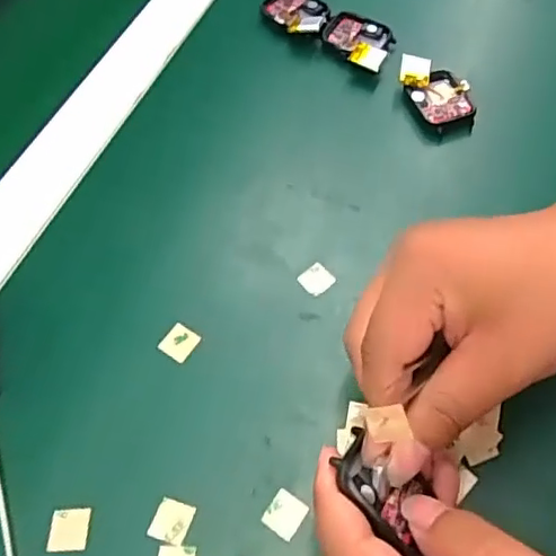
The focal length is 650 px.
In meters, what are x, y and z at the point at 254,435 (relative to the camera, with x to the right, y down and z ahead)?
(-0.008, 0.069, 0.319)

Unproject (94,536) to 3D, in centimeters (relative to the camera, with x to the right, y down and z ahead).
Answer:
(-7.3, 10.4, 30.8)

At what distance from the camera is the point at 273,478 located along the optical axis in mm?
311

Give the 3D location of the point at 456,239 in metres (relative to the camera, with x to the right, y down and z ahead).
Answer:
(0.075, -0.017, 0.260)

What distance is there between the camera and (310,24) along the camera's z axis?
1.366 ft

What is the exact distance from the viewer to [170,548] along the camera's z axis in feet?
0.991

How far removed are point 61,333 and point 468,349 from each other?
0.656 ft

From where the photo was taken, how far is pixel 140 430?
0.325 m

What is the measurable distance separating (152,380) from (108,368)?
0.022 meters

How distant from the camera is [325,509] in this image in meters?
0.252

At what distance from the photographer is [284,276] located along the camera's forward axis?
0.354 m

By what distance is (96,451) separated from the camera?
1.057ft

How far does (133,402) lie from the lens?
0.332 m

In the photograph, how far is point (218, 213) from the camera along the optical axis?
0.376 metres
